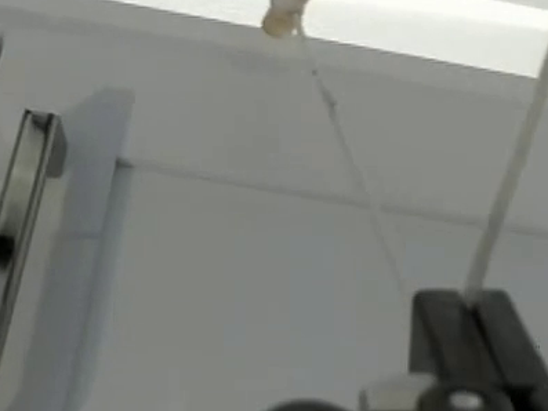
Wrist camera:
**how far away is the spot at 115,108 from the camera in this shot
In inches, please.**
16.4 inches.

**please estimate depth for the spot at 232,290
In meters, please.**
0.385 meters.

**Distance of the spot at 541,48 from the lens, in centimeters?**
92.2 centimeters.

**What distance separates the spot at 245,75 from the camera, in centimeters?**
43.7 centimeters.

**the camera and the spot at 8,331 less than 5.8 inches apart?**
Nope.

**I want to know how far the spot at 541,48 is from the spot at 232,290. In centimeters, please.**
62.0 centimeters.

